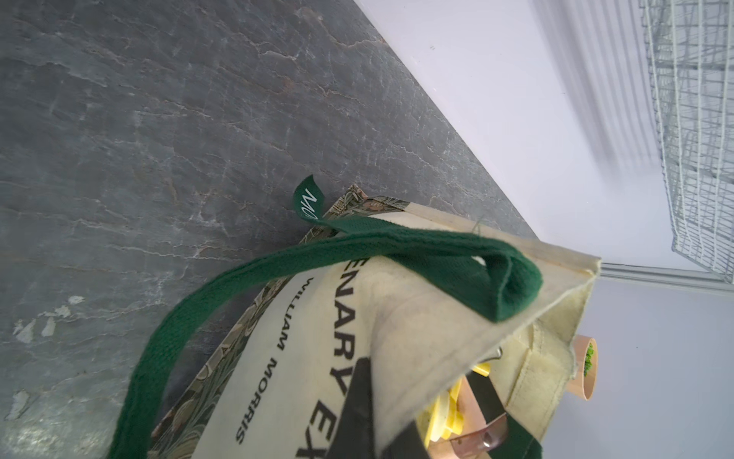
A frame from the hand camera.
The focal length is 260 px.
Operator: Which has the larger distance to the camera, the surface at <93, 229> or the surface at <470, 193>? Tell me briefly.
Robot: Farther: the surface at <470, 193>
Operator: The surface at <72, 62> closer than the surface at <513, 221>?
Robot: yes
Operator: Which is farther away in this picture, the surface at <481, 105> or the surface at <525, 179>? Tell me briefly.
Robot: The surface at <525, 179> is more distant.
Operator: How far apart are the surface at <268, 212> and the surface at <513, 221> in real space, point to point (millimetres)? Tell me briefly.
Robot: About 578 mm apart.
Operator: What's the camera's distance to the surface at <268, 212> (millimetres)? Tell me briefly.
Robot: Close to 275 mm.
